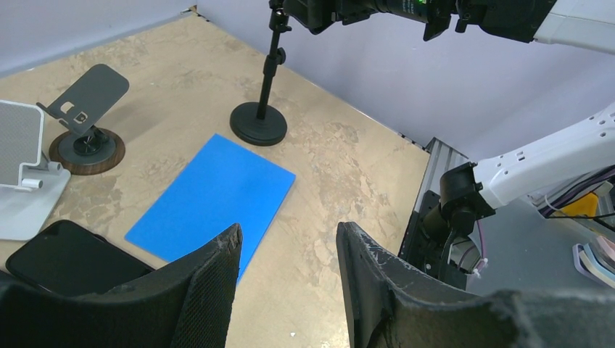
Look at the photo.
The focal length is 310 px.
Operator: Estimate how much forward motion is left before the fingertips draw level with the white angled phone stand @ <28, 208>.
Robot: 14.9 cm
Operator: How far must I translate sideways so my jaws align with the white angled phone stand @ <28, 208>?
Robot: left by 34.5 cm
